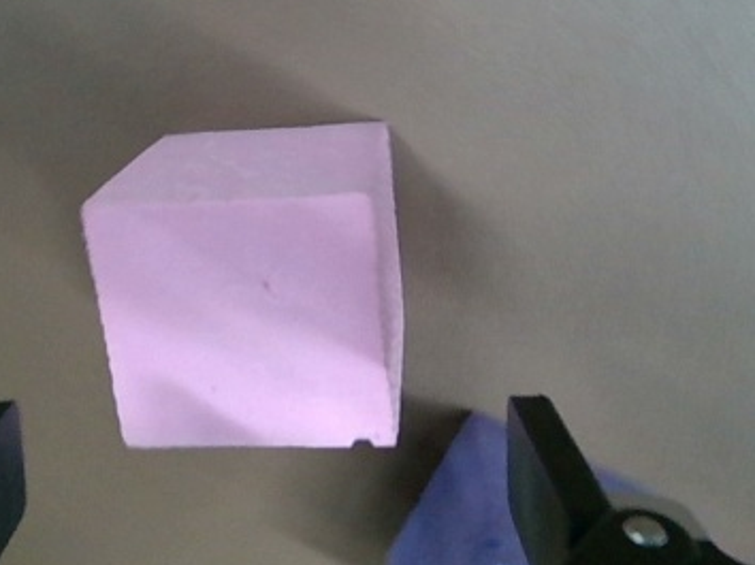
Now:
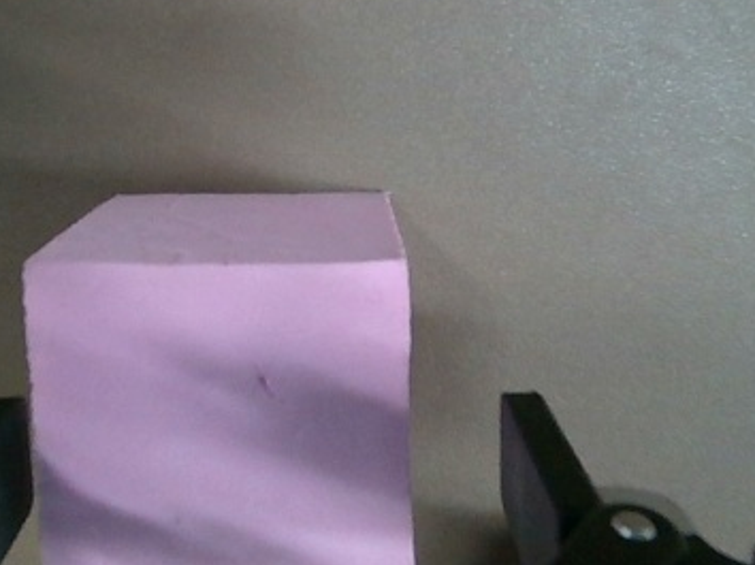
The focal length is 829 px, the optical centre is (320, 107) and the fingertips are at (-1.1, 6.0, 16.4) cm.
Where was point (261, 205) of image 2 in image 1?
[276, 140]
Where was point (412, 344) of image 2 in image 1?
[393, 250]
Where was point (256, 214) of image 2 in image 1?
[270, 149]
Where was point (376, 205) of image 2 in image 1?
[370, 137]
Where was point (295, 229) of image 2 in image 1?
[294, 158]
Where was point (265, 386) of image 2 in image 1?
[269, 289]
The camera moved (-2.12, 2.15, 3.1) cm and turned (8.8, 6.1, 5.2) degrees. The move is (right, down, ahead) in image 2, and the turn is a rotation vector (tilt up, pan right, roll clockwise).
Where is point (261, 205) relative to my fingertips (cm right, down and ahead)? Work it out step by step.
Match in image 1: (276, 140)
Lens distortion: small
Corrected for the turn = (276, 140) rotated by (-8.8, -6.1, -5.2) degrees = (194, 279)
Shift in y = 279 - 205 = 74 px
Pixels from centre = 279 - 107 = 172 px
Depth = (focal length · move down - pixels from centre · move ahead) / shift = (829 · 2.15 - 172 · 3.1) / 74 = (1782.35 - 533.2) / 74 = 1249.15 / 74 = 16.9 cm
Right of the camera = (x - centre x) · depth / focal length = (261 - 320) · 16.9 / 829 = -1.2 cm
Down from the camera = (y - centre y) · depth / focal length = (205 - 107) · 16.9 / 829 = 2.0 cm
Offset = (right, down, depth) - fingertips = (-1.2, 2.0, 16.9) - (-1.1, 6.0, 16.4) = (-0.1, -4.0, 0.5) cm
Between the fingers? no
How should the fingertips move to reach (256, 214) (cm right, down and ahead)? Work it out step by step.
Match in image 1: (270, 149)
Lens distortion: small
Corrected for the turn = (270, 149) rotated by (-8.8, -6.1, -5.2) degrees = (189, 289)
Shift in y = 289 - 214 = 75 px
Pixels from centre = 289 - 107 = 182 px
Depth = (focal length · move down - pixels from centre · move ahead) / shift = (829 · 2.15 - 182 · 3.1) / 75 = (1782.35 - 564.2) / 75 = 1218.15 / 75 = 16.2 cm
Right of the camera = (x - centre x) · depth / focal length = (256 - 320) · 16.2 / 829 = -1.3 cm
Down from the camera = (y - centre y) · depth / focal length = (214 - 107) · 16.2 / 829 = 2.1 cm
Offset = (right, down, depth) - fingertips = (-1.3, 2.1, 16.2) - (-1.1, 6.0, 16.4) = (-0.2, -3.9, -0.2) cm
Between the fingers? no
